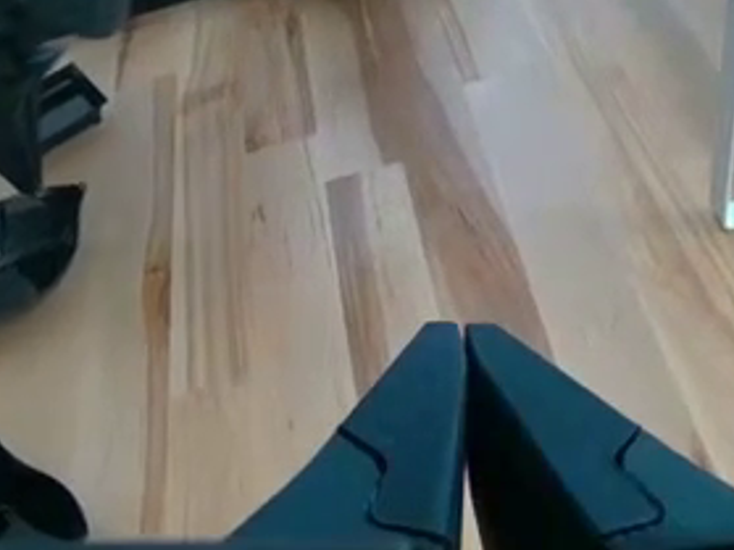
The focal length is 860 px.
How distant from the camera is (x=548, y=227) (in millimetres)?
412

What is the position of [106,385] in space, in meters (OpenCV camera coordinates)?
(-0.125, 0.053, 0.419)

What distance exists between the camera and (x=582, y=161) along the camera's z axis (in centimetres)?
43.2

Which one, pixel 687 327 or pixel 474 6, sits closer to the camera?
pixel 687 327

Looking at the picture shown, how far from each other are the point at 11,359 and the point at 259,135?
0.183 metres

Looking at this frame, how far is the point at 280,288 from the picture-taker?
16.94 inches

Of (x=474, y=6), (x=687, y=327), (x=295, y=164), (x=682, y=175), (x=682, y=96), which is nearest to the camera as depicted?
(x=687, y=327)

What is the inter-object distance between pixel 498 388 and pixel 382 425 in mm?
15

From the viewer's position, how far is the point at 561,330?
37.8 cm

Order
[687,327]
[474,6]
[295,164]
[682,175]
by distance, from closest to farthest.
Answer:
[687,327] < [682,175] < [295,164] < [474,6]

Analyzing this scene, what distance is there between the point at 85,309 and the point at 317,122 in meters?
0.166

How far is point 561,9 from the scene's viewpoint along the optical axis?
509mm

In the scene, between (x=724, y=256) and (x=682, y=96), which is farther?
(x=682, y=96)

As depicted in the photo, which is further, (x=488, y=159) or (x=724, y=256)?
(x=488, y=159)

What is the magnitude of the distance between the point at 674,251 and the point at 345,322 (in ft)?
0.512

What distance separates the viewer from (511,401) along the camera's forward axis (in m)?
0.082

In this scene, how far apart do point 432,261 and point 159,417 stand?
0.484ft

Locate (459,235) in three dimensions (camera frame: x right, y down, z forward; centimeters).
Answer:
(4.6, -2.0, 42.3)

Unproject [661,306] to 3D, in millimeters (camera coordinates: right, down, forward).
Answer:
(130, 14, 372)

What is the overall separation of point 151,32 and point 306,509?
1.933 ft

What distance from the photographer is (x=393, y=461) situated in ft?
0.228

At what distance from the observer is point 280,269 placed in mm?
438

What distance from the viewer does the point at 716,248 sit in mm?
382
